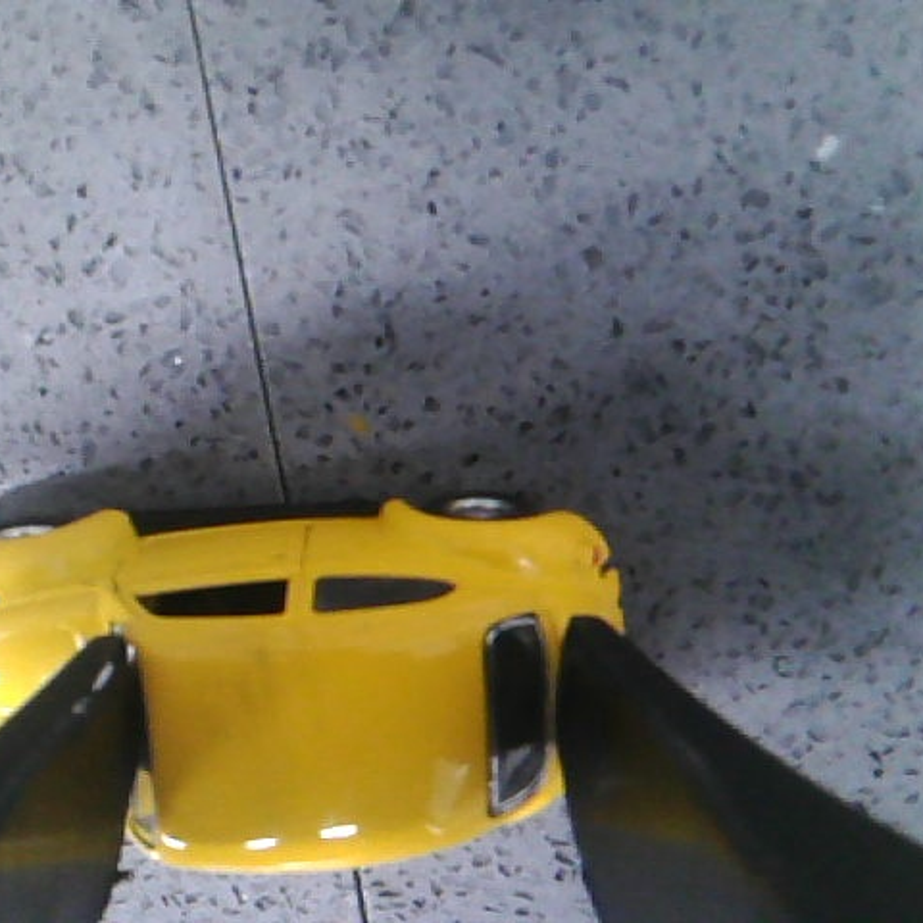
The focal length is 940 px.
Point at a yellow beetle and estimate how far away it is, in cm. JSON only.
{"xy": [345, 672], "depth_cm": 10.5}
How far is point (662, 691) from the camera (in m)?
0.093
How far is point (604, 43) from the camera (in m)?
0.138
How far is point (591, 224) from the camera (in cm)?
14.2
